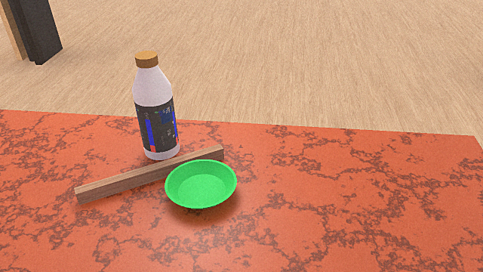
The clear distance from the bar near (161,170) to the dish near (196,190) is 0.2 inches.
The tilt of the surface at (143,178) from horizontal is 90 deg.
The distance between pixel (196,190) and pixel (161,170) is 2.4 inches.
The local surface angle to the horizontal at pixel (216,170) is 48 deg.
